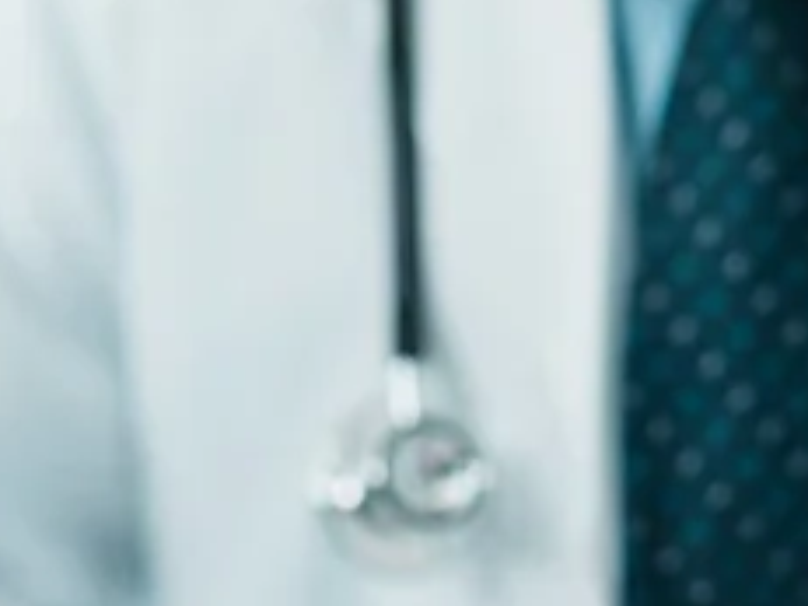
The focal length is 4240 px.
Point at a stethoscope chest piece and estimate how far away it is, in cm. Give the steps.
Location: (404, 481)
Edge pixels: (379, 569), (414, 373)
Apparent span = √((414 − 379)² + (569 − 373)²) = 199 px
Actual span ≈ 5.5 cm
Distance from the camera = focal length × actual span / apparent span = 4240 × 5.5 / 199 = 117.2 cm
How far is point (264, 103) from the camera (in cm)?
125.6
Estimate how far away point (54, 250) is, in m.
1.313
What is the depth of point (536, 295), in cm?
120.3
